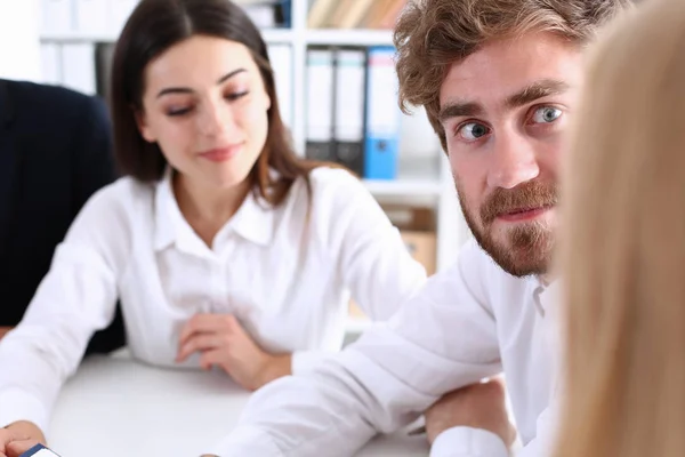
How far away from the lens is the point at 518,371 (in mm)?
1059

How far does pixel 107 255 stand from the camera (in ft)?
4.84

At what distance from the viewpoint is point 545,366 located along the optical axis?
3.32 feet

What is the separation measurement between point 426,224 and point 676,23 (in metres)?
2.41

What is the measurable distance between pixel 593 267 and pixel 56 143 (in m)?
1.38

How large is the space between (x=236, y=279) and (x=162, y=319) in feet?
0.49

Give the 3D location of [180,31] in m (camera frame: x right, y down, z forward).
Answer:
(-0.27, -0.33, 1.39)

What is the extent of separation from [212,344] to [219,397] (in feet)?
0.39

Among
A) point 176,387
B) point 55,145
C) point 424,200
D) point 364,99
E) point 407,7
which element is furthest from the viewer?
point 424,200

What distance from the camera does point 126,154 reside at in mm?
1556

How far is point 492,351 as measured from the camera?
1.12 m

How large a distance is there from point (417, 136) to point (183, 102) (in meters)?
1.58

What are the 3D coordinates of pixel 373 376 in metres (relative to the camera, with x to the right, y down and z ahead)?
(0.04, 0.20, 1.13)

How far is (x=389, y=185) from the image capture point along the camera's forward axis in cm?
259

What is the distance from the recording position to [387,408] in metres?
1.10

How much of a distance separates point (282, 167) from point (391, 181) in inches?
43.0

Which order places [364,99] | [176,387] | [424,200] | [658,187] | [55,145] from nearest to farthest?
[658,187] < [176,387] < [55,145] < [364,99] < [424,200]

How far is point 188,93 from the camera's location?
1.40m

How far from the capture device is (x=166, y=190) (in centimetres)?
154

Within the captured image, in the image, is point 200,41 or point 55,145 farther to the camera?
point 55,145

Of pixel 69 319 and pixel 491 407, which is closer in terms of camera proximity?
pixel 491 407

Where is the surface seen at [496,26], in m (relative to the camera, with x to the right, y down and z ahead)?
(0.16, -0.21, 0.89)

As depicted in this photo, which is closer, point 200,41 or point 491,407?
point 491,407
